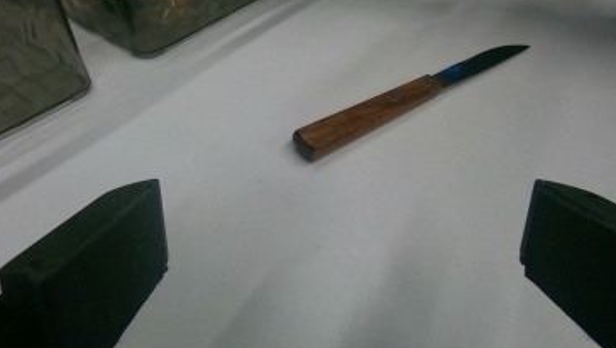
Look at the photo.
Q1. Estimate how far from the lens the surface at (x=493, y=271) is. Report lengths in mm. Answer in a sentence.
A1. The surface at (x=493, y=271) is at a depth of 151 mm.

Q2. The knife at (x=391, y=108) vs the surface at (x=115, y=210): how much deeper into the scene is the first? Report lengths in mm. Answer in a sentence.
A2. The extra depth of the knife at (x=391, y=108) over the surface at (x=115, y=210) is 125 mm.

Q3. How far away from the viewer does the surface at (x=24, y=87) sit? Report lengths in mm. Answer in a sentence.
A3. Judging by eye, the surface at (x=24, y=87) is 158 mm from the camera.

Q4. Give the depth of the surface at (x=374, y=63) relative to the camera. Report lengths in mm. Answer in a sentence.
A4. The z-distance from the camera to the surface at (x=374, y=63) is 237 mm.

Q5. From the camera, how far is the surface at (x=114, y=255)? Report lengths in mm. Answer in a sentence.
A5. Judging by eye, the surface at (x=114, y=255) is 70 mm from the camera.

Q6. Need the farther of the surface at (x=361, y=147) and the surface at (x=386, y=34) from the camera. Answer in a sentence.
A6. Ranking the surface at (x=361, y=147) and the surface at (x=386, y=34) by depth, the farther comes out as the surface at (x=386, y=34).

